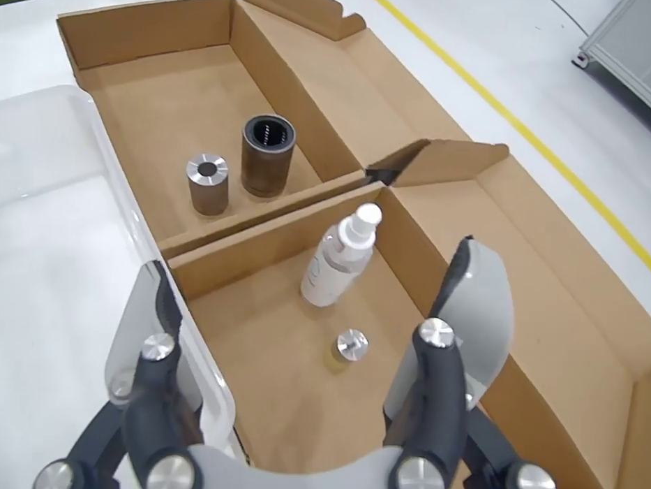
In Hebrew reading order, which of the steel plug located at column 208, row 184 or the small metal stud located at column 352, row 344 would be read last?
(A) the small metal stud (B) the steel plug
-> B
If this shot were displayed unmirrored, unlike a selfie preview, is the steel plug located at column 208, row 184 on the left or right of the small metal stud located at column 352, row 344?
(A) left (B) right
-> A
